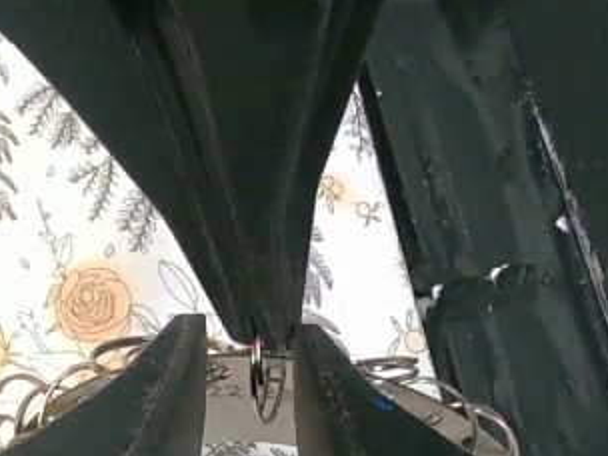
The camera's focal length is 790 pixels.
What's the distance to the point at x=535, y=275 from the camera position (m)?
0.300 metres
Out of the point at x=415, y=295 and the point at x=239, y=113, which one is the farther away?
the point at x=415, y=295
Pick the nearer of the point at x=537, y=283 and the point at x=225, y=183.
the point at x=225, y=183
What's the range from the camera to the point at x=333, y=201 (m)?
0.295 metres
